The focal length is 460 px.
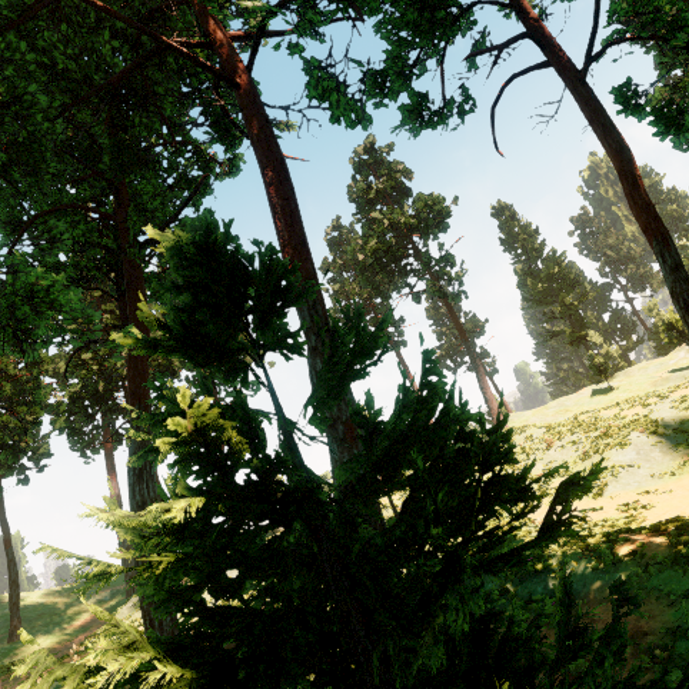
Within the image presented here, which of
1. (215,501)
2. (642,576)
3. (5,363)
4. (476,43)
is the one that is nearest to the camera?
(215,501)

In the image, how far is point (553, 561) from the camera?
39.2 ft

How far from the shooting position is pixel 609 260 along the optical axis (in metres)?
64.4

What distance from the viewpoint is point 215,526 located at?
2274 millimetres

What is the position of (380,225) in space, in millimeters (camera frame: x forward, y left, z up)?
(40810, -3444, 10987)

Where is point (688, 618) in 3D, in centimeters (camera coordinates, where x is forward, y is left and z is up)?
(166, -128, -101)

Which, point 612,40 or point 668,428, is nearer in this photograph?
point 612,40

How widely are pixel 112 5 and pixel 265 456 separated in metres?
14.1

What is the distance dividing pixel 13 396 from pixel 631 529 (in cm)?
2939

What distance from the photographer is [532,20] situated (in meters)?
10.0

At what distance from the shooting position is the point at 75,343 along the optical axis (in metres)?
10.1

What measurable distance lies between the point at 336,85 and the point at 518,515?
8.35 meters

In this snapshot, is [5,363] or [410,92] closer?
[410,92]

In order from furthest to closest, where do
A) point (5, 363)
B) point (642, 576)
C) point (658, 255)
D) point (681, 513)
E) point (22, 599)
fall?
point (22, 599) > point (5, 363) > point (681, 513) > point (642, 576) > point (658, 255)

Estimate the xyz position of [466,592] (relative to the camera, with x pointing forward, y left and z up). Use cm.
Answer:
(179, -48, -94)

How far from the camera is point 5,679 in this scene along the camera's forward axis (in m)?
27.0

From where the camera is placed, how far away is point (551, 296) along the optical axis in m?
53.0

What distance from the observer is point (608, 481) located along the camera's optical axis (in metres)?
18.7

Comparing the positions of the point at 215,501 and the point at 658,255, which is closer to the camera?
the point at 215,501

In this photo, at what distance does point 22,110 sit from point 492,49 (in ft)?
31.4

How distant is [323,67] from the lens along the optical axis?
26.5 feet

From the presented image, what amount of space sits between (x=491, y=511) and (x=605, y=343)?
2882 inches

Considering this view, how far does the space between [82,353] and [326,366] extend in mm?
34782
